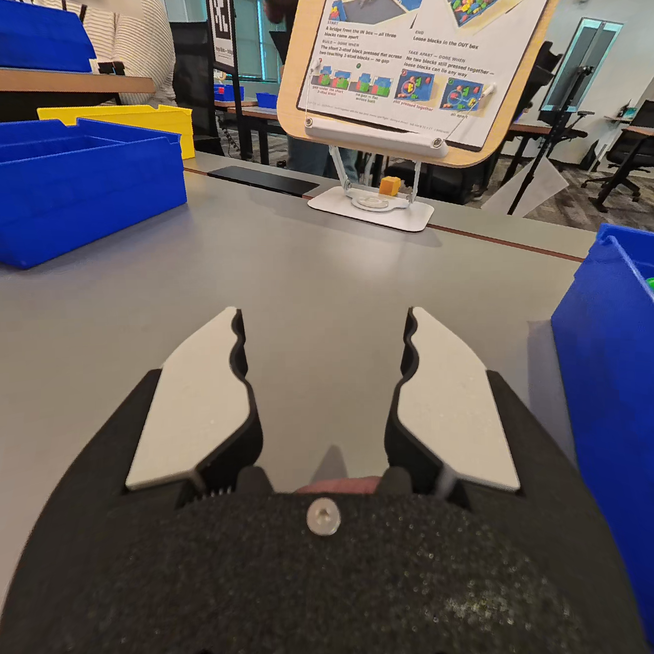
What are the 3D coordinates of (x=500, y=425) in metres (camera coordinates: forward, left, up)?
(0.070, -0.044, -0.025)

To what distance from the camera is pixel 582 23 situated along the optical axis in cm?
111.6

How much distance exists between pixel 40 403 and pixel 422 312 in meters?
0.260

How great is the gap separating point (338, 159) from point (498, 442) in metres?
0.541

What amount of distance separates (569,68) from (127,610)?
6.704ft

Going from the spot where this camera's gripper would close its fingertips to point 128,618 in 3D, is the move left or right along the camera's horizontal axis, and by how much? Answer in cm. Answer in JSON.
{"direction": "left", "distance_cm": 2.7}

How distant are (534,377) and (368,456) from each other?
17.4 centimetres

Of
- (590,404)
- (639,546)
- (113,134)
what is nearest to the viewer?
(639,546)

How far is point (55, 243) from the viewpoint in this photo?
32.4 centimetres

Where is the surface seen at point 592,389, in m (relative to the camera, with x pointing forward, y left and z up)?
(0.193, -0.187, -0.044)

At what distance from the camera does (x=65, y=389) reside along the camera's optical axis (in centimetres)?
20.2

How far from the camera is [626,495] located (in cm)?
13.9

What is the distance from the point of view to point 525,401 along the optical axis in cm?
22.4

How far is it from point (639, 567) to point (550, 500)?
136mm

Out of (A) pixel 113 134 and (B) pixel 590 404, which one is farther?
(A) pixel 113 134

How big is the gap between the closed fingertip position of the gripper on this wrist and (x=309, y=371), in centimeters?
10.0

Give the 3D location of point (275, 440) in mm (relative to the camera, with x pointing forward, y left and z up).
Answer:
(186, 35, -77)

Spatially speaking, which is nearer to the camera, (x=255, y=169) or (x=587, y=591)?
(x=587, y=591)

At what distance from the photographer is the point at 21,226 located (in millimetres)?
289

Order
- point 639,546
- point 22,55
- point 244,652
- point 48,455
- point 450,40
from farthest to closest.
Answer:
point 22,55
point 450,40
point 48,455
point 639,546
point 244,652

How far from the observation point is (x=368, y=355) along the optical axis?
0.250 m

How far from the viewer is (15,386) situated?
0.201 m

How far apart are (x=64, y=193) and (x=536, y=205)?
98.69 inches

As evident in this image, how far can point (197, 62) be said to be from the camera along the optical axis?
127.0cm

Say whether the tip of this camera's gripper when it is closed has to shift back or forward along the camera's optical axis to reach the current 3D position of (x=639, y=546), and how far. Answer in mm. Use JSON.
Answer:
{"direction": "back", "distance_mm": 19}

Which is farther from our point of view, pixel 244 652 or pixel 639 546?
pixel 639 546

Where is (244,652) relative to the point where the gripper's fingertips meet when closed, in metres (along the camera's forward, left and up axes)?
(-0.108, 0.010, -0.052)
